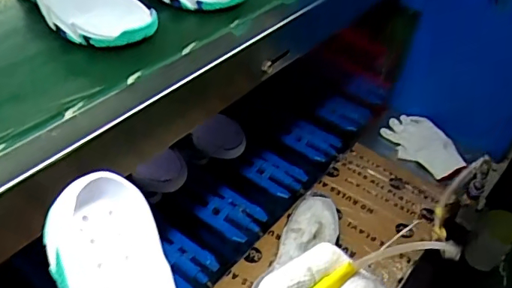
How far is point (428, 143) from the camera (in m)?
1.00
